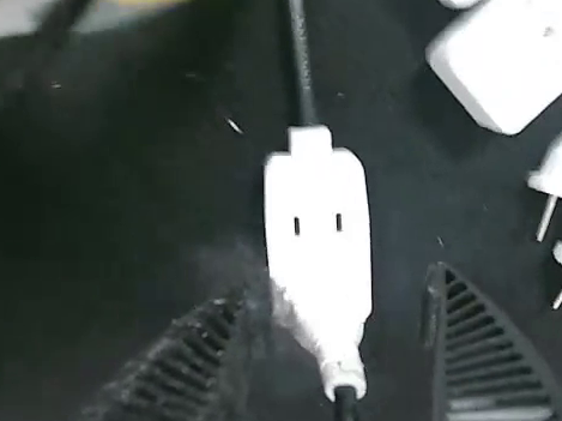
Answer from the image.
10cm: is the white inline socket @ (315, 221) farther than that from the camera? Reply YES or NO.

YES

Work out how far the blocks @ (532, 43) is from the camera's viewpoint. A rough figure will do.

Roughly 14cm

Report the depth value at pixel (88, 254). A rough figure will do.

Roughly 17cm

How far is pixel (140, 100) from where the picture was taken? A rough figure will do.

Roughly 16cm

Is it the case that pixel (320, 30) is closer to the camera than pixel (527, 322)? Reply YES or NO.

YES

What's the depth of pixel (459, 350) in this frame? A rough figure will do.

Roughly 10cm

